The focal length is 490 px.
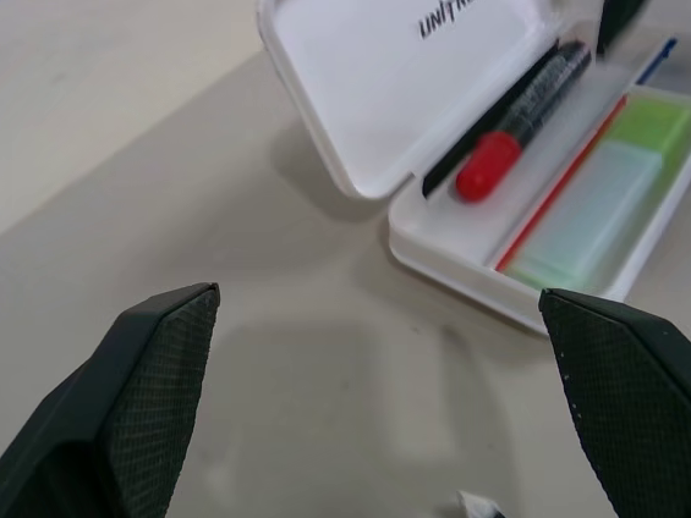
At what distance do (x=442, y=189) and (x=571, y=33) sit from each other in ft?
0.39

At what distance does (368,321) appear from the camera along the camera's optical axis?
174mm

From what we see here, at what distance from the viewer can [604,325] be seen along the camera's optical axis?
0.08m

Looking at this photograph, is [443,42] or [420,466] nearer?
[420,466]

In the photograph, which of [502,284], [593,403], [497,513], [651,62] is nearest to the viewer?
[593,403]

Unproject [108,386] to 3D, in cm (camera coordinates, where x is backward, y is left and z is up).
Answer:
(-6.2, 3.1, -1.7)

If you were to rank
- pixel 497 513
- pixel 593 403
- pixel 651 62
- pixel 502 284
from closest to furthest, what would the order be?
pixel 593 403, pixel 497 513, pixel 502 284, pixel 651 62

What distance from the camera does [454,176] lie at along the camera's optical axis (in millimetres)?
203

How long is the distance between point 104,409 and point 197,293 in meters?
0.04

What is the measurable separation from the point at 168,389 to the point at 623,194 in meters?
0.18

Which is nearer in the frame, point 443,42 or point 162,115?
point 443,42

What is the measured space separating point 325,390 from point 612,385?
100 mm

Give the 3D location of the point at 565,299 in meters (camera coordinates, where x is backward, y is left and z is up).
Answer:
(-0.095, -0.044, -0.008)

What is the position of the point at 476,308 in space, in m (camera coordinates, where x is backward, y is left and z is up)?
(-0.171, -0.047, -0.018)

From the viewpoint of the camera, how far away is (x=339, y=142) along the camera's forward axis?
0.17 m

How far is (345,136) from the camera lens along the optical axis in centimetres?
17.5

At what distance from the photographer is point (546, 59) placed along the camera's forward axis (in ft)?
0.77

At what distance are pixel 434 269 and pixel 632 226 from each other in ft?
0.24

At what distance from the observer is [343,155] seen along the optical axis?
0.17 metres

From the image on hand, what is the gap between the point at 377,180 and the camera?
0.611ft

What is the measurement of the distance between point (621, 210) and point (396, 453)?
12.4 cm

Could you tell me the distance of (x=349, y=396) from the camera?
0.514 feet

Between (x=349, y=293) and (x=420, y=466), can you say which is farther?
(x=349, y=293)
